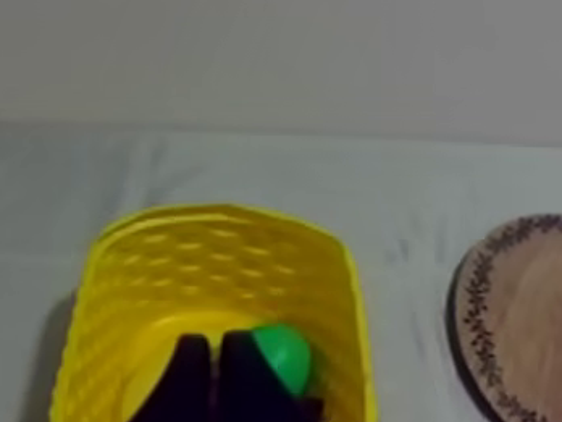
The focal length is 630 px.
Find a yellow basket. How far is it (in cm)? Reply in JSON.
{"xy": [207, 264], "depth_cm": 48.1}
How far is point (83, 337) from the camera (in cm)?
38.7
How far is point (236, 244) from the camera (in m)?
0.47
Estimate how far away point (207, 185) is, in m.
0.65
